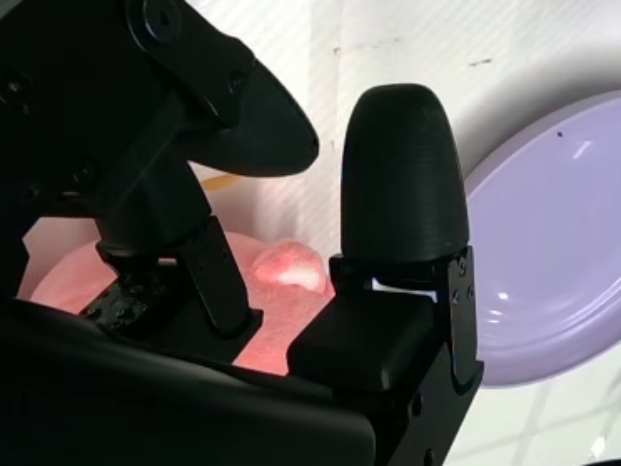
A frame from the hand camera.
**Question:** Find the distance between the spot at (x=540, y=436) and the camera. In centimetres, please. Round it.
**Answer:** 50 centimetres

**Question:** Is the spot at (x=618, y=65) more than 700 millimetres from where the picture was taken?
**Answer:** No

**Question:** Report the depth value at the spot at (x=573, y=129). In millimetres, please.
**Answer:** 303 millimetres

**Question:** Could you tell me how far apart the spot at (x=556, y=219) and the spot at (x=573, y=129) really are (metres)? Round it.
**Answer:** 0.06 metres

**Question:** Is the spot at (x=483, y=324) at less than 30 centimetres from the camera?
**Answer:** No

